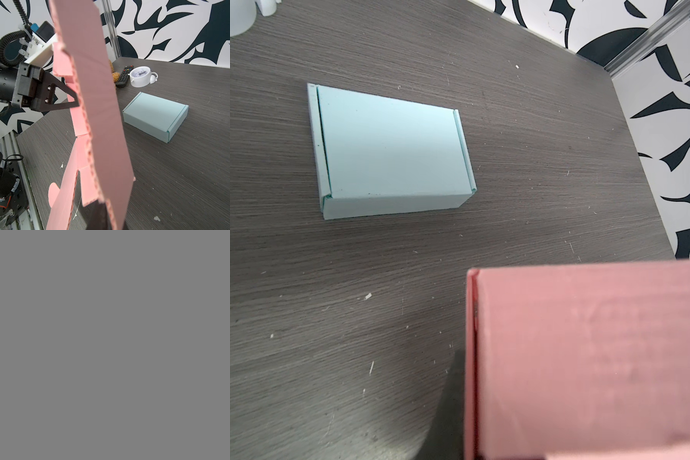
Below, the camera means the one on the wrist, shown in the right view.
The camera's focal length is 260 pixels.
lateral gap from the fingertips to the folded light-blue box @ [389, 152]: 8 cm to the left
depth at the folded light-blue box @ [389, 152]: 25 cm
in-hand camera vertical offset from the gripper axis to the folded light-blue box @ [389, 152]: 3 cm up
